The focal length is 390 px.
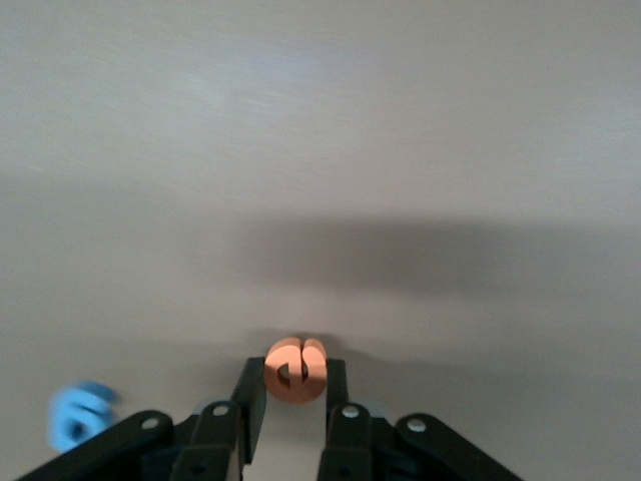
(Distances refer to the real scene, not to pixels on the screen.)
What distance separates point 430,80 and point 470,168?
0.039m

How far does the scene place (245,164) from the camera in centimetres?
16.1

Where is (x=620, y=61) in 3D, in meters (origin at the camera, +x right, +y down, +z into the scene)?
(0.116, -0.070, 0.150)

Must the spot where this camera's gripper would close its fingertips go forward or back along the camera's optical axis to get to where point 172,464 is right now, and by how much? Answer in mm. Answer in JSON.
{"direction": "back", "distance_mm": 60}

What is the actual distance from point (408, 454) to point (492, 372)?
8.7 centimetres

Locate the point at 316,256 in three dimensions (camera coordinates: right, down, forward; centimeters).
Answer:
(-0.3, 0.6, 16.6)

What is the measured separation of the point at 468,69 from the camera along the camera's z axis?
0.152 metres

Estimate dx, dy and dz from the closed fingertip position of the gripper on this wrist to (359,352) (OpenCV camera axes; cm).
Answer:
(2.7, -1.1, 0.9)

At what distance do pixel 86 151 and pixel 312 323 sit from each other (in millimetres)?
121

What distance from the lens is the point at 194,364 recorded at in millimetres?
176

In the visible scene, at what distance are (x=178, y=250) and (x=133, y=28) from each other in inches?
3.59

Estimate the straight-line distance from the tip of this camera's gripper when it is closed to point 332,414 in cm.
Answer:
4.9

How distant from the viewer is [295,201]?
0.535ft

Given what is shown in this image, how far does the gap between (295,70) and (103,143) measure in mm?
86

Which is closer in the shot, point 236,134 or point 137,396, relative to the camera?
point 236,134

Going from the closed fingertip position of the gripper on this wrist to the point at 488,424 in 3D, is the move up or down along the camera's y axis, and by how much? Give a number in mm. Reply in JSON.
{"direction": "down", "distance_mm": 24}

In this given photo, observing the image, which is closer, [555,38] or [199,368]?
[555,38]

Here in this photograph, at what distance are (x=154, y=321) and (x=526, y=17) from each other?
198mm

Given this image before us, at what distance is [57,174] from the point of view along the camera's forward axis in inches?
6.47

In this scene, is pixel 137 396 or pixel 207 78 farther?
pixel 137 396

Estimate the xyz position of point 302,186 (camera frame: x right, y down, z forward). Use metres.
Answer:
(-0.008, -0.023, 0.162)

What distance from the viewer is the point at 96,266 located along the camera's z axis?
17.0cm

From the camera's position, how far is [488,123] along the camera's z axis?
0.155m

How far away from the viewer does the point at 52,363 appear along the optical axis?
7.02 inches

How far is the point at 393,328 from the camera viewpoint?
0.170 metres
